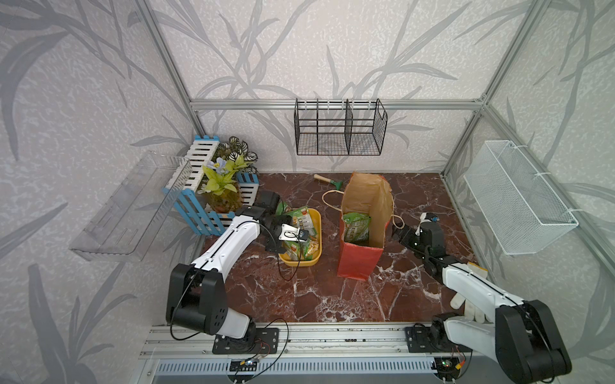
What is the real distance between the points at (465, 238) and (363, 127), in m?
0.648
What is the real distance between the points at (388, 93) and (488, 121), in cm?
40.3
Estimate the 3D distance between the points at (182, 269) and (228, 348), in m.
0.458
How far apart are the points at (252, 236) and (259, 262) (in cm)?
39.2
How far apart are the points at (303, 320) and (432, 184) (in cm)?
87.5
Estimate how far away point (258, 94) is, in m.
0.951
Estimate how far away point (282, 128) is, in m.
1.075
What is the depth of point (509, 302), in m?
0.459
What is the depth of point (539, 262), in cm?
74.2
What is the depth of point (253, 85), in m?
0.918
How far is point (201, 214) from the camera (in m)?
0.888
